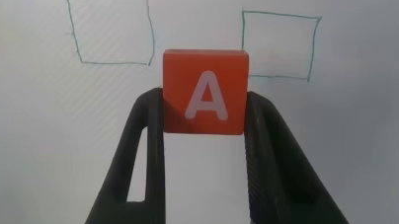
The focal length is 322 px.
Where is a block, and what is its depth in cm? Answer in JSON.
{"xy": [205, 94], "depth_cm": 11.6}
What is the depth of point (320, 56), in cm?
22.3
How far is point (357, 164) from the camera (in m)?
0.245
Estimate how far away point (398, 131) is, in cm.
23.5
